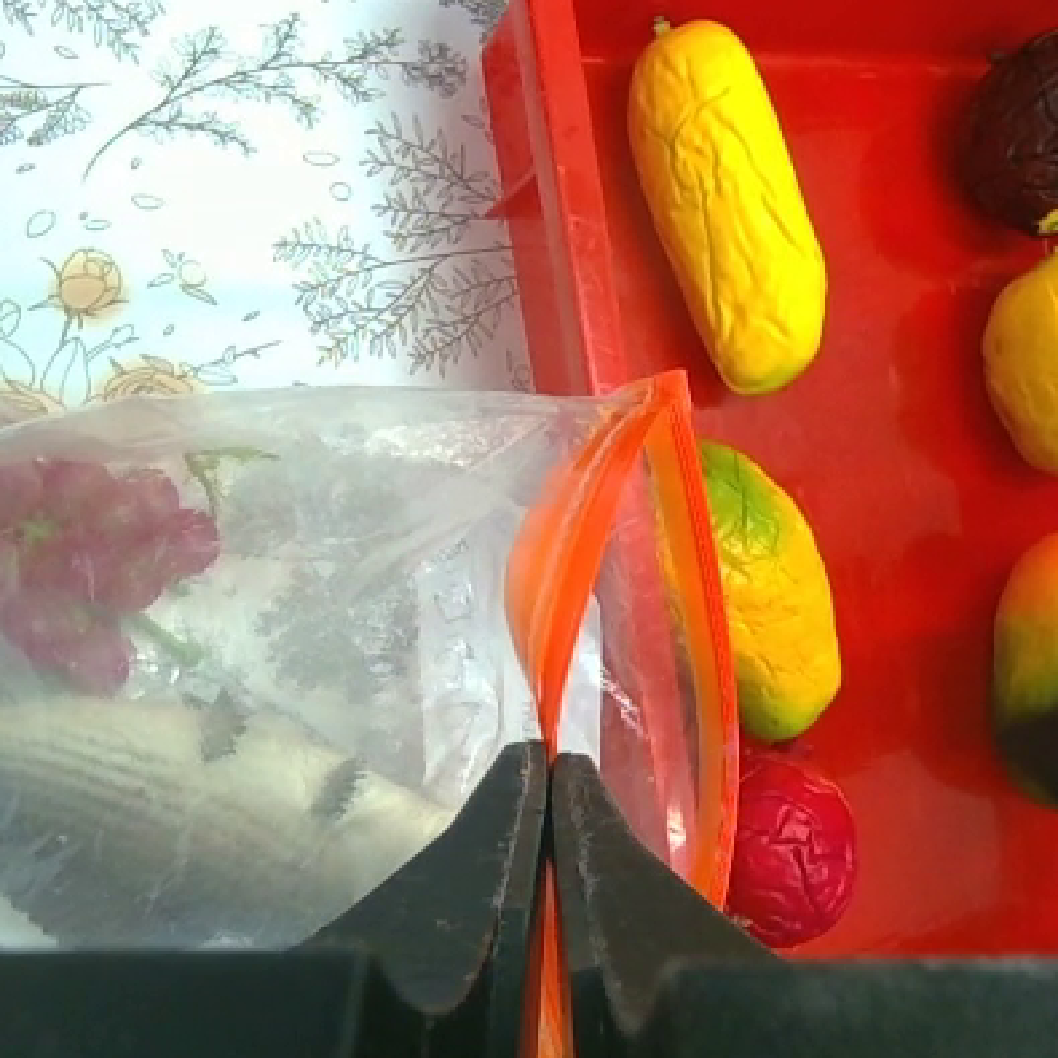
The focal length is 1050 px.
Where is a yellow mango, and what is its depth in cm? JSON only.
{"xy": [719, 180], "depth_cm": 33.6}
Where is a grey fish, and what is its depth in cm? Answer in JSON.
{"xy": [57, 799], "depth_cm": 28.4}
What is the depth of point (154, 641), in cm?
29.8
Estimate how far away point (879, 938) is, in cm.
43.6
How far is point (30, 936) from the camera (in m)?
0.30
